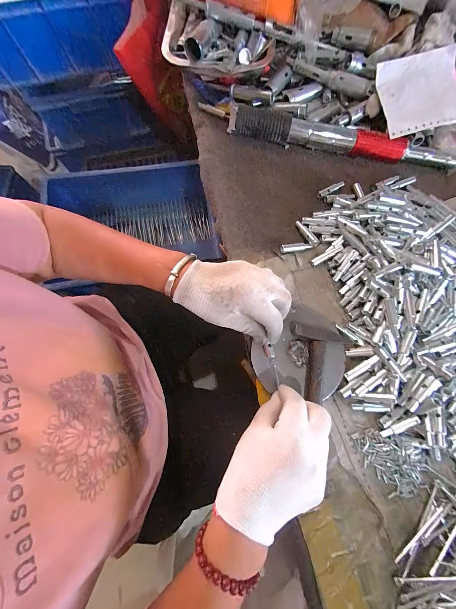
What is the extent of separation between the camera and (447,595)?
9.66 inches

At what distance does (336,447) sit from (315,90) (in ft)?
1.84

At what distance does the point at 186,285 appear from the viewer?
263 mm

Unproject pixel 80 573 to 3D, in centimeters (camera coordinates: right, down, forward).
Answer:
(-11.4, 20.9, 18.9)

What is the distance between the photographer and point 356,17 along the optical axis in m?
0.34

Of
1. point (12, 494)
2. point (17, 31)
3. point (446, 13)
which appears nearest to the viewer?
point (12, 494)

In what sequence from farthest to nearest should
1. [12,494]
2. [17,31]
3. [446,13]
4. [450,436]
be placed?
[17,31], [446,13], [450,436], [12,494]

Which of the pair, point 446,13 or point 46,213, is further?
point 446,13

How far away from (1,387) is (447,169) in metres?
0.67

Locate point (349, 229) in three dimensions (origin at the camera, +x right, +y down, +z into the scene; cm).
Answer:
(17.9, -10.9, 33.0)

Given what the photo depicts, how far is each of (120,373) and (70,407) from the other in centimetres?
6.9

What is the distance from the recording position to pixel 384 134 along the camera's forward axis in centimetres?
36.1

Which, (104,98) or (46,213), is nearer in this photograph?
(46,213)

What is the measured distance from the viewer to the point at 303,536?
0.27 m

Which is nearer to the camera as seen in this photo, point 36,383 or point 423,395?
point 36,383

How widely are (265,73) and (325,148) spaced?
16.0cm

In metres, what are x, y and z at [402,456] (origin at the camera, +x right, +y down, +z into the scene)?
(0.216, 0.187, 0.279)

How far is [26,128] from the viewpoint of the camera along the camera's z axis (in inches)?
28.66

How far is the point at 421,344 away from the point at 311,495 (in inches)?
8.97

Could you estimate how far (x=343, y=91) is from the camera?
0.38 m

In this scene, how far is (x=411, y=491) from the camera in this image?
27.2 cm

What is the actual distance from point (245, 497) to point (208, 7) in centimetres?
63.0

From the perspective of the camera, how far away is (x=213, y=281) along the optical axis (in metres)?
0.26
